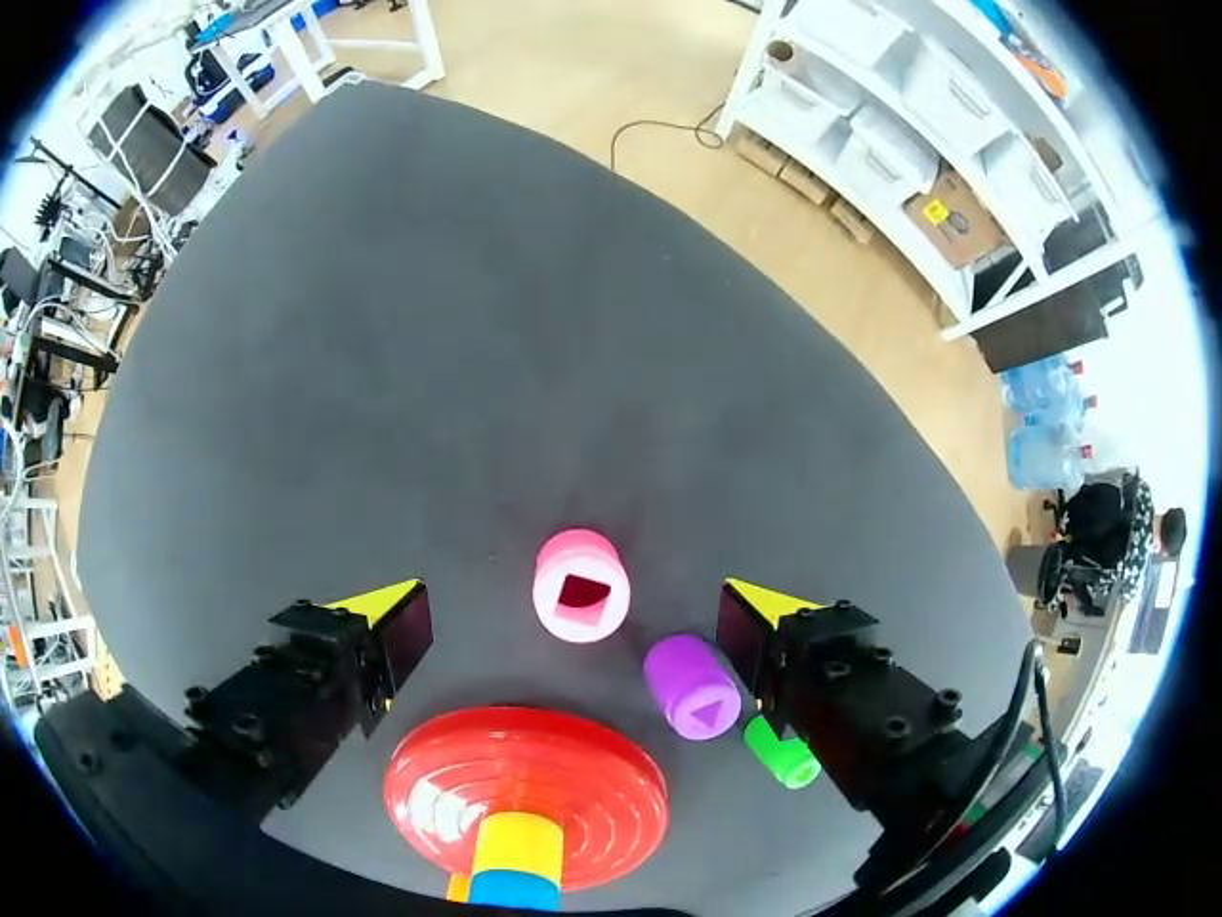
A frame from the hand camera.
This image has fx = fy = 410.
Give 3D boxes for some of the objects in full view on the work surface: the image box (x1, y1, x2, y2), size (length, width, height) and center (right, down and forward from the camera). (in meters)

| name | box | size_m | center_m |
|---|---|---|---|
| pink cylinder | [533, 529, 630, 642] | [0.036, 0.032, 0.054] | [-0.012, 0.048, 0.161] |

